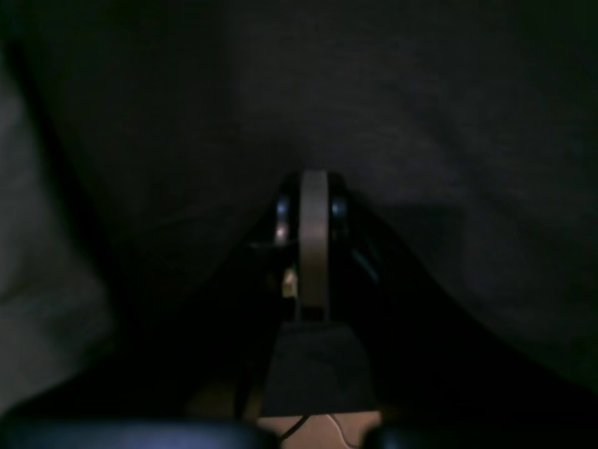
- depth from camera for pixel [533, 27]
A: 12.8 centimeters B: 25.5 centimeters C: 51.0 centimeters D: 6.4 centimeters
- A
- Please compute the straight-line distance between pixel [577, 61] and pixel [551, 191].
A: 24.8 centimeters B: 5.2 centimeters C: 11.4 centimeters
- B
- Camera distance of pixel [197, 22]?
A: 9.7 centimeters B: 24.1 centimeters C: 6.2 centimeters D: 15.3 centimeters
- D
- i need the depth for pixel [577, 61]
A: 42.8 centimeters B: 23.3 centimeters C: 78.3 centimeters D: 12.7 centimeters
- D
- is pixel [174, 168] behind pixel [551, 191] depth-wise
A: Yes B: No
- A
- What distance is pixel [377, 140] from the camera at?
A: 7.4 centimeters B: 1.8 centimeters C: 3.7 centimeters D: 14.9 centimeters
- D
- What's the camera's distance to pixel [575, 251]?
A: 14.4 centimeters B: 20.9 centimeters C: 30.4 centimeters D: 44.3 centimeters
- A
